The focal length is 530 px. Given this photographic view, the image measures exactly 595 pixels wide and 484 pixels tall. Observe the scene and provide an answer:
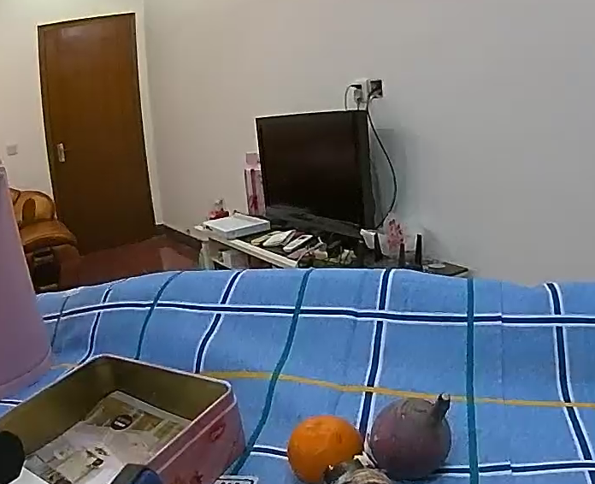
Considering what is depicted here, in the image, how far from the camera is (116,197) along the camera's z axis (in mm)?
4395

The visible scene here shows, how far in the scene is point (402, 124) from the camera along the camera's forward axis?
1.852 metres

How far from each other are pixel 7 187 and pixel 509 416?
0.504 metres

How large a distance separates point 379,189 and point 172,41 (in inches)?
98.67

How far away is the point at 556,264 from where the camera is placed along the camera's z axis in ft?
4.587

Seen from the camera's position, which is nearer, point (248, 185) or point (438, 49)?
point (438, 49)

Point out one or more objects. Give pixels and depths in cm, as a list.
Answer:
- empty tin (169, 406): 39.3 cm

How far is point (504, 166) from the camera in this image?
1.504 metres

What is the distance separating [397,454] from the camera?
283 millimetres

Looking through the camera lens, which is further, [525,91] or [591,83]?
[525,91]

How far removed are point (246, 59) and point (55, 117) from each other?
216.6 cm

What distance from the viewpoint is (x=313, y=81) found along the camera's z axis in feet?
7.438

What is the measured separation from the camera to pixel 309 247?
2070 millimetres

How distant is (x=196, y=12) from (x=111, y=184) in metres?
1.749

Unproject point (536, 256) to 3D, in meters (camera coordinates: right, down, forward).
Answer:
(0.710, 0.029, 1.458)

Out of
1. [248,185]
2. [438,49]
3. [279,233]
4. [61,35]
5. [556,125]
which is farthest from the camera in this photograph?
[61,35]

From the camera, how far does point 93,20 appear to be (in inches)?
159.33

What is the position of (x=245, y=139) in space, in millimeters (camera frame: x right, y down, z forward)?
(-297, -574, 2912)
